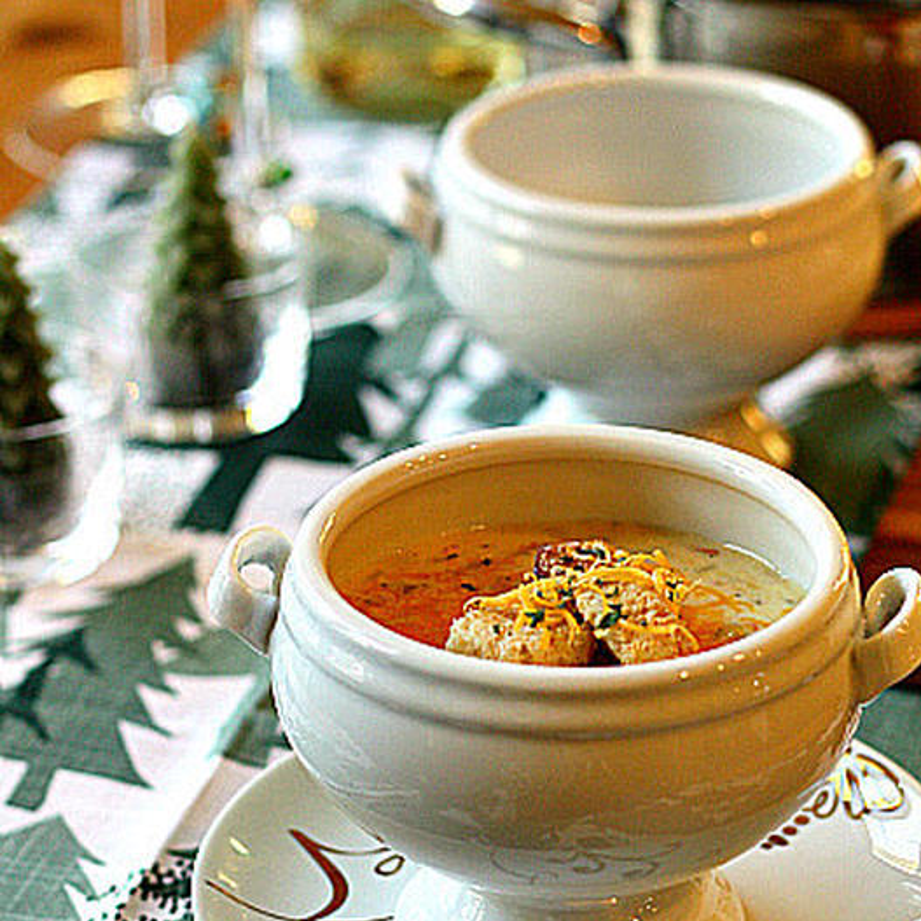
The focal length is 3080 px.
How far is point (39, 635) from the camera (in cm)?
86.5
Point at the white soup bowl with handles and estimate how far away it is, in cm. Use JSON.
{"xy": [572, 750], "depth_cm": 62.1}
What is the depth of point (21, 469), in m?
0.891
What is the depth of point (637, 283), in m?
0.879
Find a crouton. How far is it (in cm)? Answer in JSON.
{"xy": [623, 598], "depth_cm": 64.8}
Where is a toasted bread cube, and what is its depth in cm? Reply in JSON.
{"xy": [519, 640], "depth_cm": 63.9}
